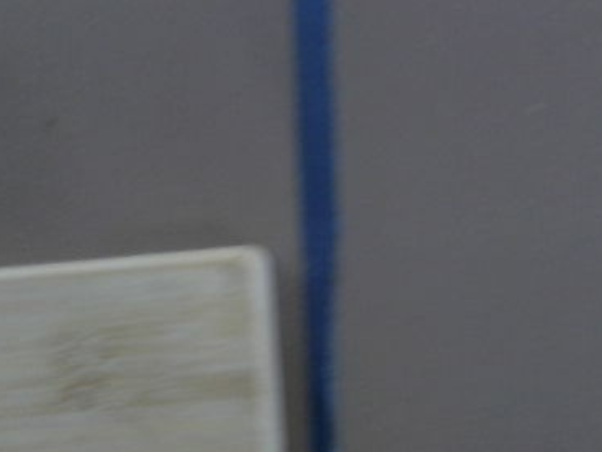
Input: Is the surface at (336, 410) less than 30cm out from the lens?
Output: Yes.
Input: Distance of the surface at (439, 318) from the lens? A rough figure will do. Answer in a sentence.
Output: Its depth is about 19cm.
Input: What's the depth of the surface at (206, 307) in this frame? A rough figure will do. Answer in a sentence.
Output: The surface at (206, 307) sits about 18cm away.
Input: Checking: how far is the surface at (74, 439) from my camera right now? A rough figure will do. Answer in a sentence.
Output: It's roughly 18cm from the lens.
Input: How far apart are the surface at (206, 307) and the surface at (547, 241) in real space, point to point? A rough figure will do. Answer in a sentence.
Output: It comes to 9cm.
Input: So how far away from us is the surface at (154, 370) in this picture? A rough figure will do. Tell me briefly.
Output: 18cm from the camera.
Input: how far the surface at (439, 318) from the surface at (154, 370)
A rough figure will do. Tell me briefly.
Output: Just about 7cm.
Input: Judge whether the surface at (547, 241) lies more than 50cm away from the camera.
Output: No.
